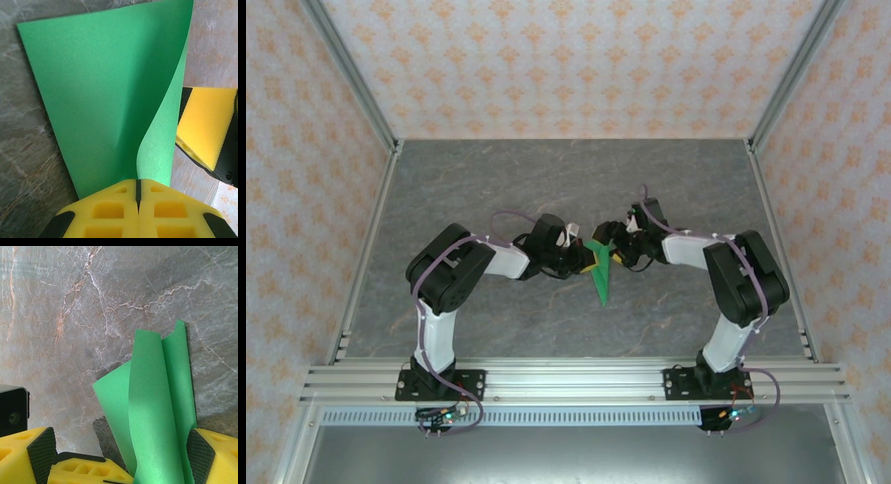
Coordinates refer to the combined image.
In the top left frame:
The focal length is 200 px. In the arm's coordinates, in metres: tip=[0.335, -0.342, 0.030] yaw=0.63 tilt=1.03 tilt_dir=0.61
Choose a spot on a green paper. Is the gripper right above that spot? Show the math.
Green paper: pixel (102, 93)
Spot straight below the gripper: (110, 176)
Error right in the picture: about -0.004 m
Error up in the picture: about 0.046 m
Picture right, in the arm's axes = (cos(yaw), sin(yaw)) = (cos(0.63), sin(0.63)) = (0.808, 0.589)
Picture up, in the arm's axes = (-sin(yaw), cos(yaw)) = (-0.589, 0.808)
Move = error right * picture right + error up * picture up = -0.004 * (0.808, 0.589) + 0.046 * (-0.589, 0.808) = (-0.030, 0.035) m
Goal = tip + move = (0.335, -0.342) + (-0.030, 0.035) = (0.305, -0.307) m
Length of the move = sqrt((-0.030)^2 + 0.035^2) = 0.046 m
Lined up (within 0.02 m)? 0.046 >= 0.02, so no
